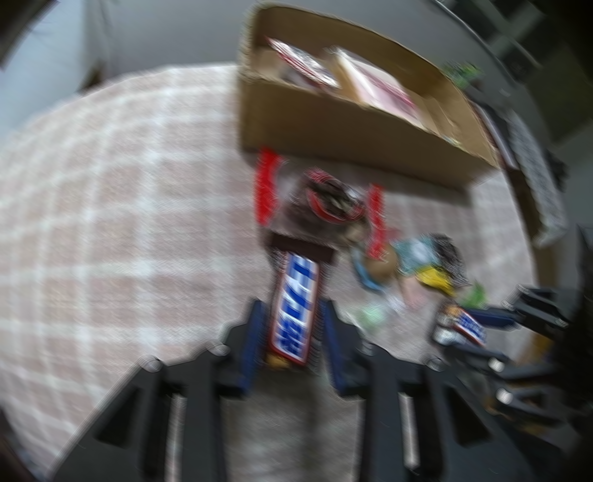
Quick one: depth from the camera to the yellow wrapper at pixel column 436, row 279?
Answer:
I'd say 0.154 m.
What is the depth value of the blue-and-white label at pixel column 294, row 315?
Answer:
Approximately 0.110 m.
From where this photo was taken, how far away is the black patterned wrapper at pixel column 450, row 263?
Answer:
Estimated at 0.162 m.
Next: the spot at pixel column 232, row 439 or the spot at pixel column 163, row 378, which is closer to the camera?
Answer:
The spot at pixel column 163, row 378 is the nearer one.
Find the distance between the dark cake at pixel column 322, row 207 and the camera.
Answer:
Roughly 0.122 m.
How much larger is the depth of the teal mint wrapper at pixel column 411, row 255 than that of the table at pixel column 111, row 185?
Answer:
The teal mint wrapper at pixel column 411, row 255 is farther by 0.038 m.
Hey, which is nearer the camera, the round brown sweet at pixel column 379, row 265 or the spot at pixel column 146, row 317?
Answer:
The spot at pixel column 146, row 317 is closest.
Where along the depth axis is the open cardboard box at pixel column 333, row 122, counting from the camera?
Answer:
I'd say 0.119 m.
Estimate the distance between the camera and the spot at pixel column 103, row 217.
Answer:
0.112 m, roughly.
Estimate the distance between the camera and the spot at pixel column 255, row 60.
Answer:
The spot at pixel column 255, row 60 sits about 0.171 m away.
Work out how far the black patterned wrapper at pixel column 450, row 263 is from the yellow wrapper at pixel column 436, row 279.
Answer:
Best guess: 0.025 m.
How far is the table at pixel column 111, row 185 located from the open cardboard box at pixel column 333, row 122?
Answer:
Close to 0.153 m.
